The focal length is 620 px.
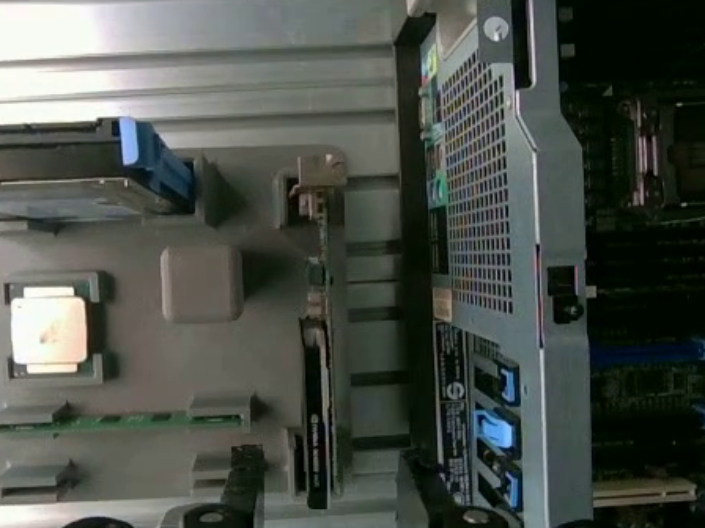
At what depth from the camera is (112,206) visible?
0.29 m

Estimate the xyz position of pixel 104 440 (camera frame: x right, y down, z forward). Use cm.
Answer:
(-14.8, 10.6, 35.8)

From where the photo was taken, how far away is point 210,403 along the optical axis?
0.35 meters

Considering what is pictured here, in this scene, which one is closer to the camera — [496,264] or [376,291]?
[496,264]

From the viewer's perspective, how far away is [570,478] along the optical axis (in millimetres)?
216

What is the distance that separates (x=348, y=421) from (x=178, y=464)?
105mm

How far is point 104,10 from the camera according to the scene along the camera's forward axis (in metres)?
0.36

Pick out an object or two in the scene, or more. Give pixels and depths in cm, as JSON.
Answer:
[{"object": "gpu", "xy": [318, 403], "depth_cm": 29.5}, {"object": "tray", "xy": [167, 443], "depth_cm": 36.1}]

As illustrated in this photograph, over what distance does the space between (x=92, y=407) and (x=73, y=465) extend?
37 millimetres

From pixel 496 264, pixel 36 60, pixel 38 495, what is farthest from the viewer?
pixel 36 60

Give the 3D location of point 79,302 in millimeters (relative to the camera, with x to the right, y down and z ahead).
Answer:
(-155, 22, 341)

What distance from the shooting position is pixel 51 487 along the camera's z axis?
0.33 m

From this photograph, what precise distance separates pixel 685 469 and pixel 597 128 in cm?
21.1

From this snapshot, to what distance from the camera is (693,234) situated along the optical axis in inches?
14.87

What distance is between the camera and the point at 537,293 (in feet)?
0.71

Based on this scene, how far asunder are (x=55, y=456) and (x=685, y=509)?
1.238ft

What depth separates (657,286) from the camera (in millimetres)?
370

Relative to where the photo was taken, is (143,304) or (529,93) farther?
(143,304)
